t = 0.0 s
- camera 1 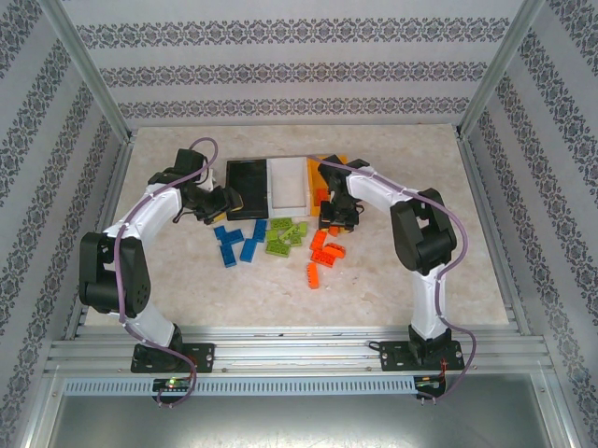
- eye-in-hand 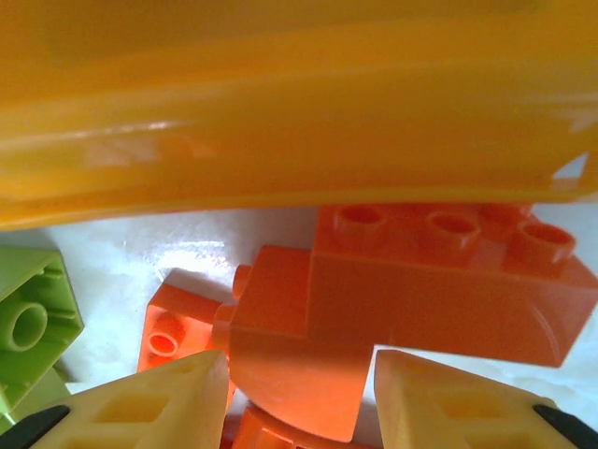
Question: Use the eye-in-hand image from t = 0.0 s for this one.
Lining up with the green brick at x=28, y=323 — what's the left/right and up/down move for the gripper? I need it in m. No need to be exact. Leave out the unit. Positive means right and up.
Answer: (-0.08, +0.00)

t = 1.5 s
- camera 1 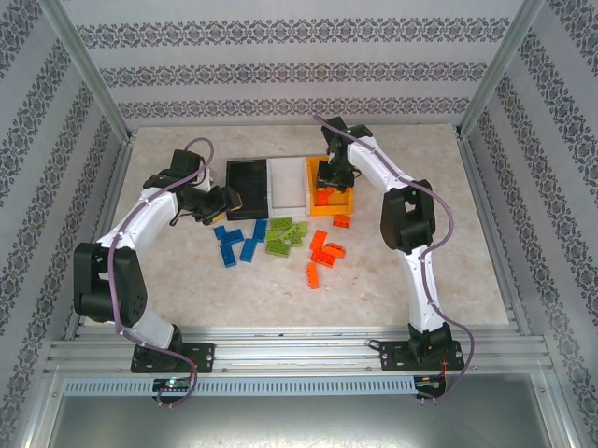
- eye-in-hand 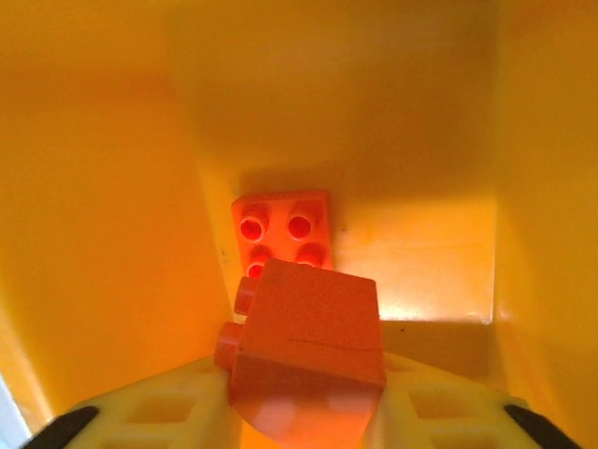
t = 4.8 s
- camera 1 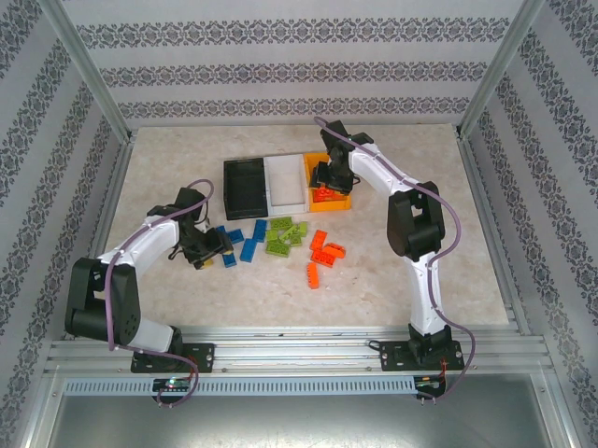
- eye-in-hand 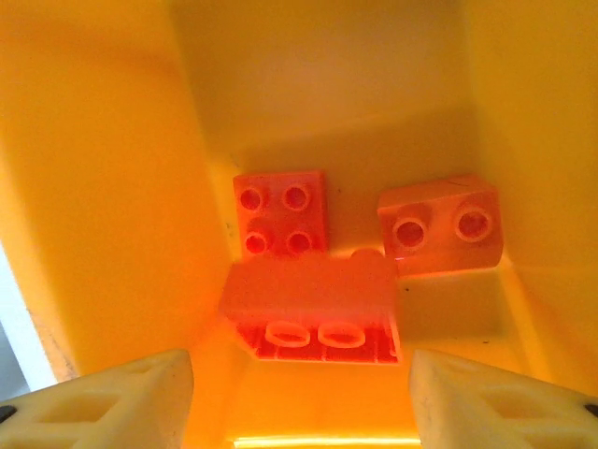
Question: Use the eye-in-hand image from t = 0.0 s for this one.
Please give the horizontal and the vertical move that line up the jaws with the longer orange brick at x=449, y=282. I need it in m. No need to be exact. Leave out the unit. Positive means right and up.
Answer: (+0.02, +0.04)

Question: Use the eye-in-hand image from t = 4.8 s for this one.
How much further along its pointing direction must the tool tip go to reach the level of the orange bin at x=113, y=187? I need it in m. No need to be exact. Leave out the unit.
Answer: 0.02

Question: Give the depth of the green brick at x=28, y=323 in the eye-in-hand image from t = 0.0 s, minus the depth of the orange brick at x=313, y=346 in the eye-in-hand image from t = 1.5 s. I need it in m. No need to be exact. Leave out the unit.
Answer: 0.03

